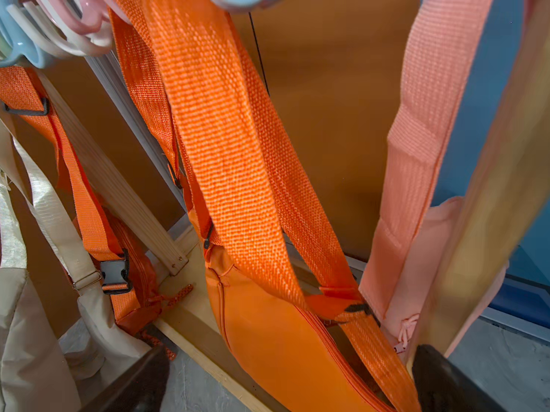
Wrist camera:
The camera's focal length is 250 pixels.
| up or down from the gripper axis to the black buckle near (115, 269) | down |
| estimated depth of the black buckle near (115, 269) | 379 mm |
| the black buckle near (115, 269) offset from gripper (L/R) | left by 271 mm |
